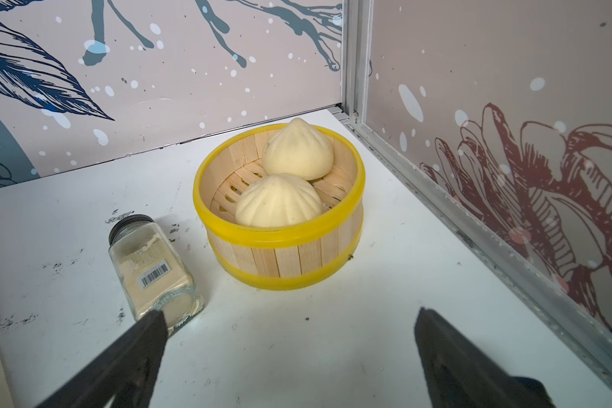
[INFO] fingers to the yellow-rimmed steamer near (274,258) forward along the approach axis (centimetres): 9
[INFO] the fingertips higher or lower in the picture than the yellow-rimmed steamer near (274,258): lower
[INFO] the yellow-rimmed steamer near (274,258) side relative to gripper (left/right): left
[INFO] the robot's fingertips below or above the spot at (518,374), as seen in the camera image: above
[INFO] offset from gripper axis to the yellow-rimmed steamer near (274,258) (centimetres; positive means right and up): (-1, -5)
